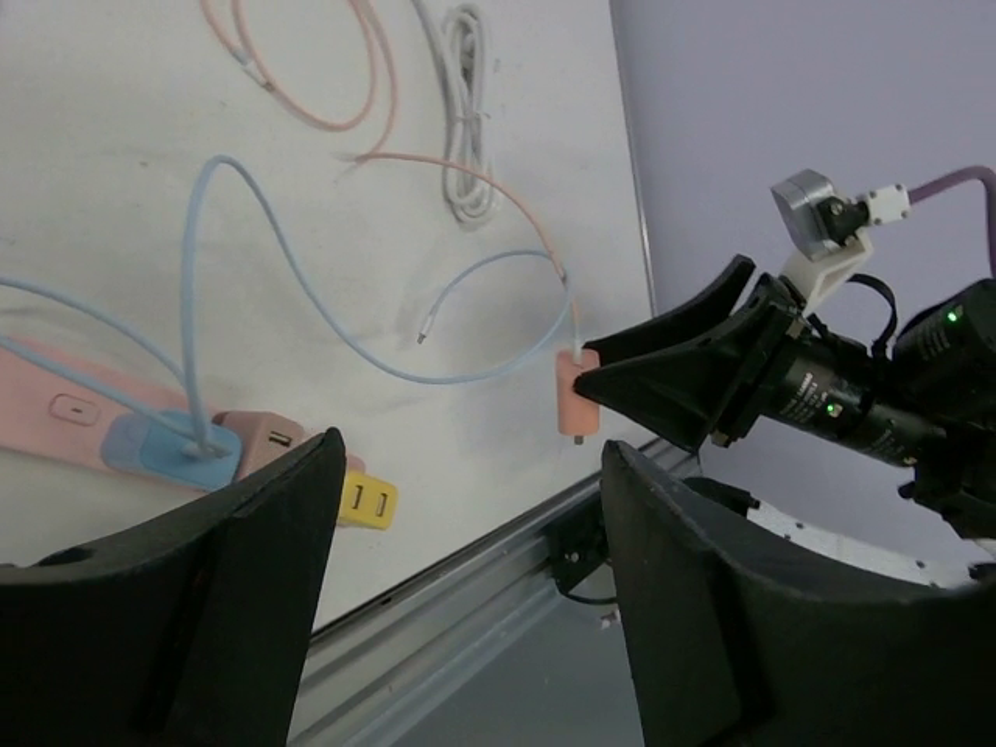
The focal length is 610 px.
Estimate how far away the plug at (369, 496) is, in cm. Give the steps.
Physical size: about 2.6 cm
Endpoints: (365, 526), (372, 477)
Size in pixels = sqrt((372 - 365)^2 + (526 - 477)^2) = 49 px
Depth = focal length * physical size / size in pixels = 610 * 2.6 / 49 = 32.4 cm
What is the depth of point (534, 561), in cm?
56.1
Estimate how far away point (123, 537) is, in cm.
8.5
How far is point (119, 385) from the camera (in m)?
0.276
